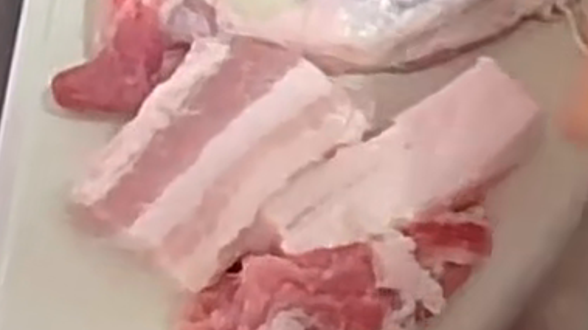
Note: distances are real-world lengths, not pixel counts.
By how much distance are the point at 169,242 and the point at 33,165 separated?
7.3 centimetres

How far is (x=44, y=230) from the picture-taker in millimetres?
362

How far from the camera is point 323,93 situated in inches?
13.16

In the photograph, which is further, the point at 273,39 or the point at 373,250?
the point at 273,39

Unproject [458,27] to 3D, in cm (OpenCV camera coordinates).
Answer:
(5.4, -4.6, 35.7)

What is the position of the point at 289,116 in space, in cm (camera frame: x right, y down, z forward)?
(-0.1, -1.4, 33.0)

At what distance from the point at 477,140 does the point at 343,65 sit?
0.059m

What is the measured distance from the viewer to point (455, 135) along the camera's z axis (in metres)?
0.327

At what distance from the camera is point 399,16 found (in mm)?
354

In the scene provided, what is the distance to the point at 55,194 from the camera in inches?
14.38

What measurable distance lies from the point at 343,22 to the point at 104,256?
10.7cm

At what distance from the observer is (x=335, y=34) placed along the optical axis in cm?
35.6

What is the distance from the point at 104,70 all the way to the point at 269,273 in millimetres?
89

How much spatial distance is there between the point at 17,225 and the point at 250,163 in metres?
0.088

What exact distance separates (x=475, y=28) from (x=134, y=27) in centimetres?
11.0

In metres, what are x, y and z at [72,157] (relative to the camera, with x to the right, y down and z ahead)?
(-0.072, -0.003, 0.368)

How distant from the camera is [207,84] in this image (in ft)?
1.101

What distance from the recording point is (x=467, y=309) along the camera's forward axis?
338 mm

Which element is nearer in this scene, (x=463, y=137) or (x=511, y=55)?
(x=463, y=137)

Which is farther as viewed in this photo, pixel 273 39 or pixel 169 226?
pixel 273 39

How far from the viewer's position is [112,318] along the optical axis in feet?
1.147
